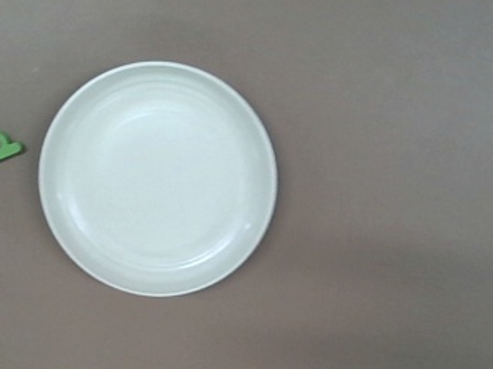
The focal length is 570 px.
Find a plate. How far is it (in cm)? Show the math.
Position in the image: (156, 172)
Edges: (38, 179), (275, 179)
Size in the image = 275 - 38 = 237 px
Actual size: about 20.0 cm
Distance = focal length * actual size / size in the image = 570 * 20.0 / 237 = 48.1 cm
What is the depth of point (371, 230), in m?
0.511
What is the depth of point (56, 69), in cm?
47.6
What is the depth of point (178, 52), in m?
0.471
